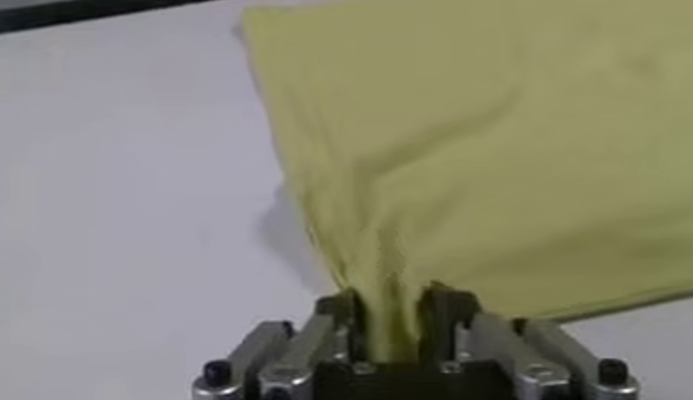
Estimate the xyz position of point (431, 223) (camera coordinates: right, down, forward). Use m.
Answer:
(0.039, 0.010, 0.272)

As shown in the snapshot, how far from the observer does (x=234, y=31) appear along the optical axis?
508 millimetres

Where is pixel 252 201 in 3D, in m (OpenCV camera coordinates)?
(-0.049, 0.001, 0.312)

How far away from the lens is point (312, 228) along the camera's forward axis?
11.02 inches

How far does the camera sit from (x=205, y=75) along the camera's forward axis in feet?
1.45

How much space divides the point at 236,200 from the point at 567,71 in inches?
8.90

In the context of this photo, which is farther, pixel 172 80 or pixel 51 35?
pixel 51 35

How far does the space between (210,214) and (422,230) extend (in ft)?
0.36

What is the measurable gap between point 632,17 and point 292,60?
0.841 feet

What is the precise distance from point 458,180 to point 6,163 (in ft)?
0.90

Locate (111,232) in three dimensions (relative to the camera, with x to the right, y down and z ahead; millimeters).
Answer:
(-118, 16, 302)

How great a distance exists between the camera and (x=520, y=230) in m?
0.26

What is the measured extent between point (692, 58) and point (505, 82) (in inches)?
4.99

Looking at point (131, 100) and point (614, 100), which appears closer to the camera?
point (614, 100)

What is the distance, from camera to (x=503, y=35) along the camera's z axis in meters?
0.43

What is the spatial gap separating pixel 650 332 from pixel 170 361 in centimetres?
18.2

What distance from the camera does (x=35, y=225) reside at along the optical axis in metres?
0.31

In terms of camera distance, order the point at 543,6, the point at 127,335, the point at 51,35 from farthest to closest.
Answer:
the point at 51,35 > the point at 543,6 > the point at 127,335

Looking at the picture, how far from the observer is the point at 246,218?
0.30 meters

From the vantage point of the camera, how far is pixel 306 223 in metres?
0.29

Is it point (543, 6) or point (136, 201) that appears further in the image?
point (543, 6)

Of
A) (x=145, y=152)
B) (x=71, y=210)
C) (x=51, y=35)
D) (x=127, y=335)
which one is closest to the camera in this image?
(x=127, y=335)

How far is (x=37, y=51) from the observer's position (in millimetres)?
508
